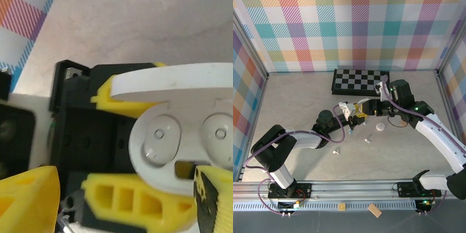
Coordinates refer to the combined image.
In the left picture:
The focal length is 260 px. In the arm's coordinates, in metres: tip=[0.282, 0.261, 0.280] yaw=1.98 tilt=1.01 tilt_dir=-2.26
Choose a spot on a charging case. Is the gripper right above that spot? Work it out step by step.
Charging case: pixel (199, 139)
Where the gripper would land: (163, 181)
Gap right in the picture ≈ 0.018 m
Gap up in the picture ≈ 0.016 m
Picture right, in the arm's axes = (cos(yaw), sin(yaw)) = (cos(1.98), sin(1.98)) = (-0.398, 0.917)
Picture up, in the arm's axes = (-sin(yaw), cos(yaw)) = (-0.917, -0.398)
Move = gap right * picture right + gap up * picture up = 0.018 * (-0.398, 0.917) + 0.016 * (-0.917, -0.398) = (-0.022, 0.010) m
Goal = tip + move = (0.282, 0.261) + (-0.022, 0.010) = (0.260, 0.271) m
Length of the move = sqrt((-0.022)^2 + 0.010^2) = 0.024 m
Lined up (within 0.02 m)? 0.024 >= 0.02, so no
